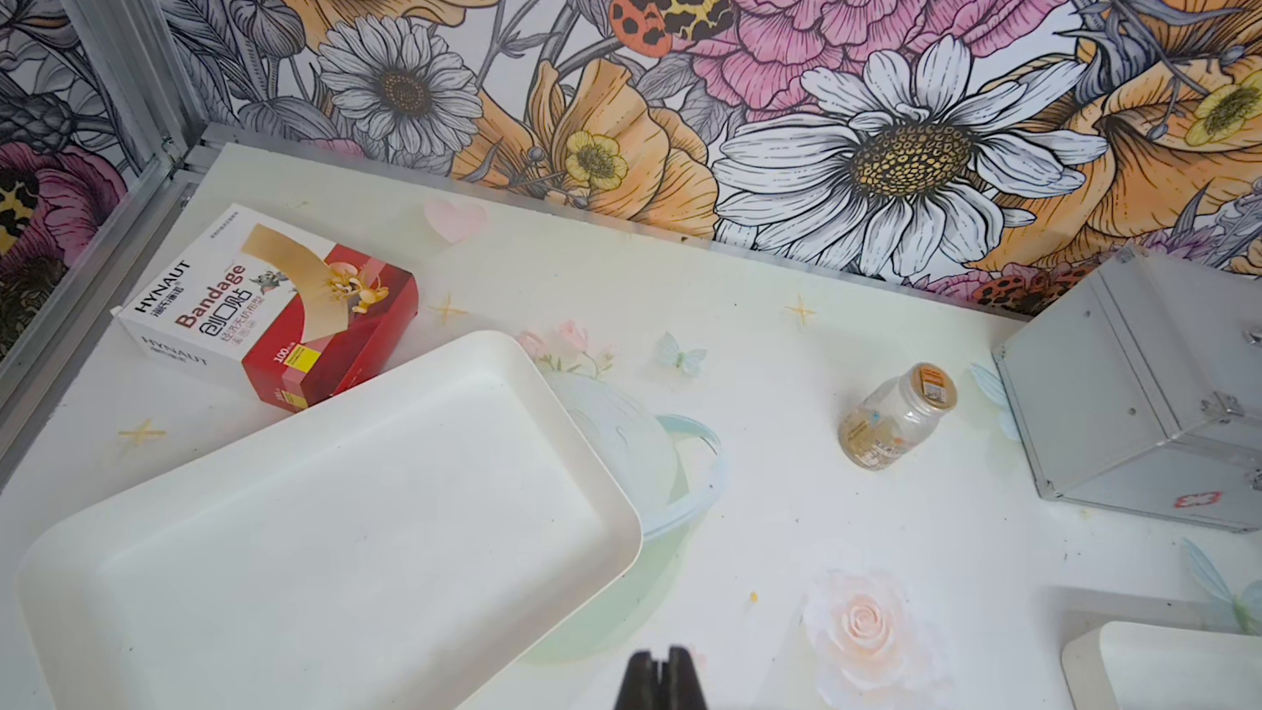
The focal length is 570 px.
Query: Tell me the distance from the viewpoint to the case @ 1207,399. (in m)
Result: ~0.408 meters
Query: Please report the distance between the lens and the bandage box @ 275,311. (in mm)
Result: ~364 millimeters
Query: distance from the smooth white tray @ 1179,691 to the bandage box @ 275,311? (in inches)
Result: ~28.8 inches
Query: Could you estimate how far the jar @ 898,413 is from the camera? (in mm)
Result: ~438 millimeters
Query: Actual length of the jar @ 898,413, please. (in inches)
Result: ~4.0 inches
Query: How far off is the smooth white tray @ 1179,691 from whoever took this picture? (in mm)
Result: ~460 millimeters
